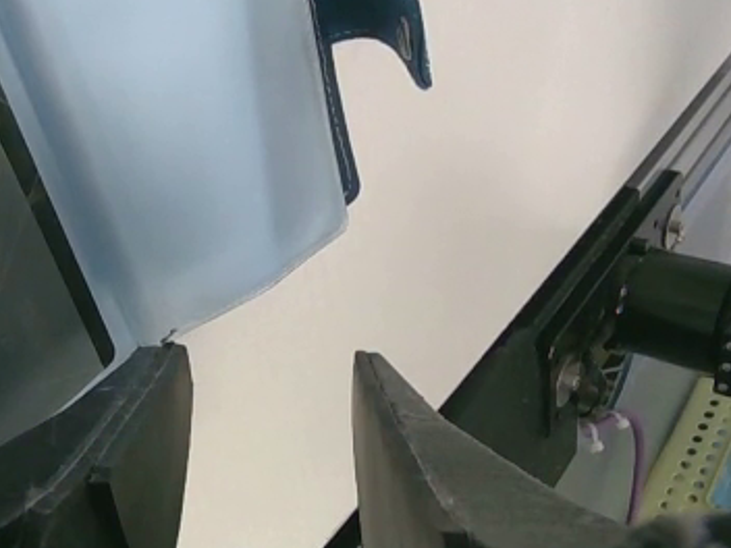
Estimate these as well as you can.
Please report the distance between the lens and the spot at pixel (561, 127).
14.7 inches
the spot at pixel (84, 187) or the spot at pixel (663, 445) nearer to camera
the spot at pixel (84, 187)
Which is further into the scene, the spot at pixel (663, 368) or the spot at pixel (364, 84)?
the spot at pixel (663, 368)
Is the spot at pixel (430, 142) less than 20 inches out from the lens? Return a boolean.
true
